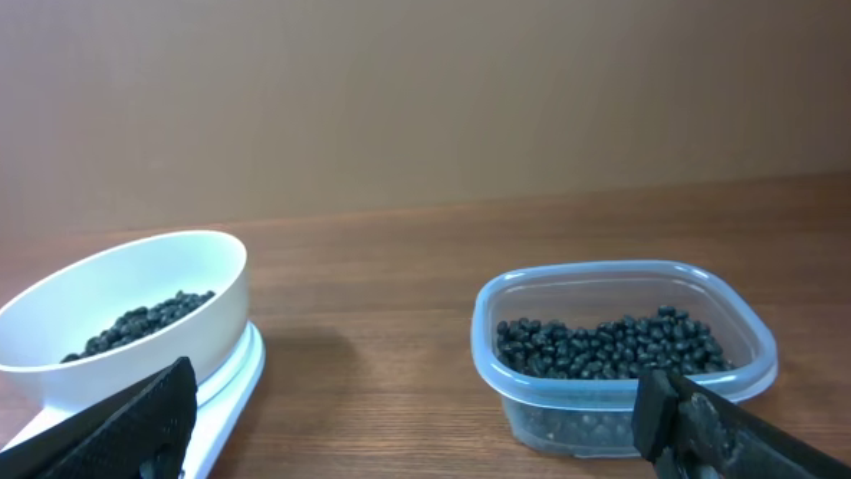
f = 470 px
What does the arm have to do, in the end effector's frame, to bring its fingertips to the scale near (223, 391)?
Left 0.144 m, down 0.179 m, forward 0.178 m.
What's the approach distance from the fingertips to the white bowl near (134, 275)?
0.266 m.
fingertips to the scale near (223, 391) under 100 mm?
No.
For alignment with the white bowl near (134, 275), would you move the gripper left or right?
Left.
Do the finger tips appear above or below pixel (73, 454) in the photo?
Above.
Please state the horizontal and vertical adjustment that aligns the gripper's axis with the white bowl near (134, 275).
Left 0.248 m, down 0.137 m.
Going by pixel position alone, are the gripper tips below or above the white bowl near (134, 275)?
Below.
